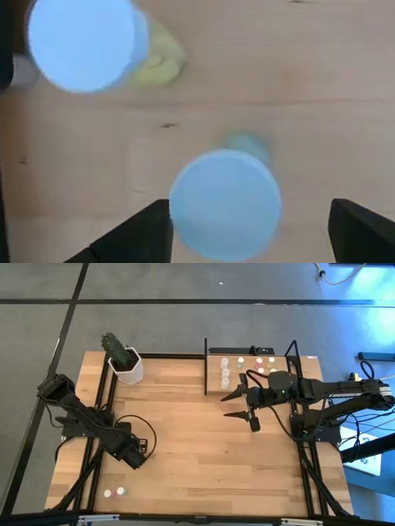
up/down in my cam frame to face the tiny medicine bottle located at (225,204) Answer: up
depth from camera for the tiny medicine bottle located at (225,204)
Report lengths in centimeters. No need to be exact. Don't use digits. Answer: nine centimetres
